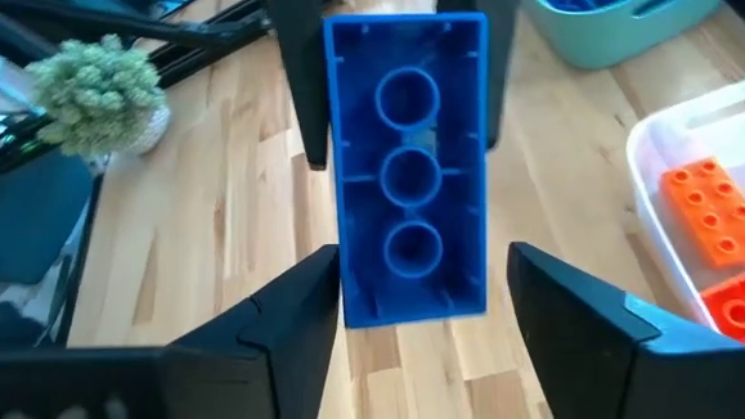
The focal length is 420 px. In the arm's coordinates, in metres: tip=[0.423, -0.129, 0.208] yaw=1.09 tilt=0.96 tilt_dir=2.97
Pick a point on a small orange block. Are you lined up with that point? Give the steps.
Small orange block: at (731, 233)
Where the gripper would land, going straight down: (429, 260)
Gap right in the image ≈ 0.126 m
Gap up in the image ≈ 0.062 m
Image right, in the arm's axes = (cos(yaw), sin(yaw)) = (cos(1.09), sin(1.09)) = (0.462, 0.887)
Image up, in the arm's axes = (-sin(yaw), cos(yaw)) = (-0.887, 0.462)
Move = gap right × image right + gap up × image up = 0.126 × (0.462, 0.887) + 0.062 × (-0.887, 0.462) = (0.003, 0.140) m
Target = tip + move = (0.423, -0.129) + (0.003, 0.140) = (0.426, 0.011) m
Length of the move = √(0.003² + 0.140²) = 0.140 m
Lined up (within 0.02 m)? 0.140 ≥ 0.02, so no
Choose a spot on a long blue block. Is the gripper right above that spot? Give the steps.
Long blue block: at (404, 58)
Where the gripper would land, going straight down: (429, 260)
Gap right in the image ≈ 0.008 m, ignoring height (the point only appears left of the landing spot because of the viewpoint)
Gap up in the image ≈ 0.035 m
Image right, in the arm's axes = (cos(yaw), sin(yaw)) = (cos(1.09), sin(1.09)) = (0.462, 0.887)
Image up, in the arm's axes = (-sin(yaw), cos(yaw)) = (-0.887, 0.462)
Move = gap right × image right + gap up × image up = 0.008 × (0.462, 0.887) + 0.035 × (-0.887, 0.462) = (-0.027, 0.023) m
Target = tip + move = (0.423, -0.129) + (-0.027, 0.023) = (0.396, -0.106) m
Length of the move = √((-0.027)² + 0.023²) = 0.035 m
Lined up (within 0.02 m)? 0.035 ≥ 0.02, so no
